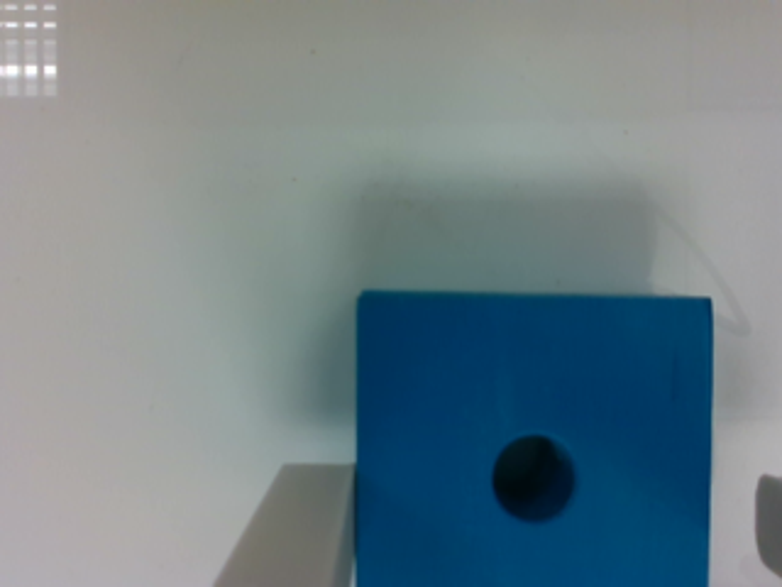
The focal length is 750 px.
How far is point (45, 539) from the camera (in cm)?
16.9
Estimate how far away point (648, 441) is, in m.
0.144
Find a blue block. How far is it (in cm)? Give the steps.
Location: (536, 426)
Edge pixels: (357, 438), (709, 444)
Size in pixels = √((709 − 357)² + (444 − 438)²) = 352 px
Actual size ≈ 6.7 cm
Depth = focal length × actual size / size in pixels = 750 × 6.7 / 352 = 14.3 cm
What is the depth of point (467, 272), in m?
0.170
